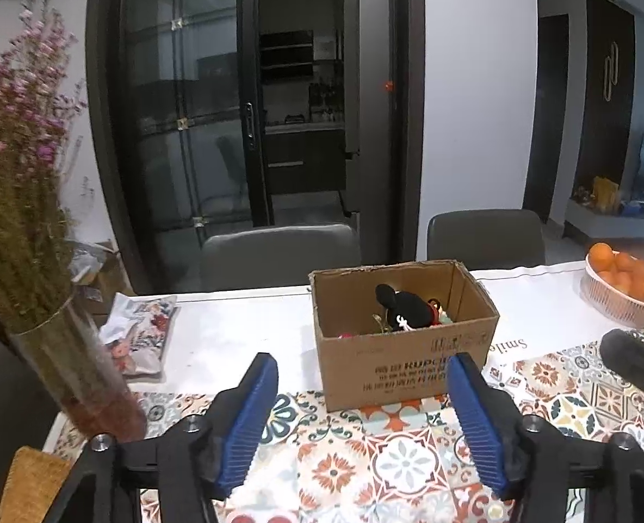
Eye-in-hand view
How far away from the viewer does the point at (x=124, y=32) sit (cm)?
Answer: 113.2 cm
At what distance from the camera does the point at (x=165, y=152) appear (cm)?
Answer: 146.6 cm
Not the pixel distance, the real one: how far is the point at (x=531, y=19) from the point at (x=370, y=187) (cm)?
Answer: 125.3 cm
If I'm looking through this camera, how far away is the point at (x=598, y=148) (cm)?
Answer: 202.8 cm
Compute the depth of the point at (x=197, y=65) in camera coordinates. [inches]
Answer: 50.0 in
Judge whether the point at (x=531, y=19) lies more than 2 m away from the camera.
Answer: no
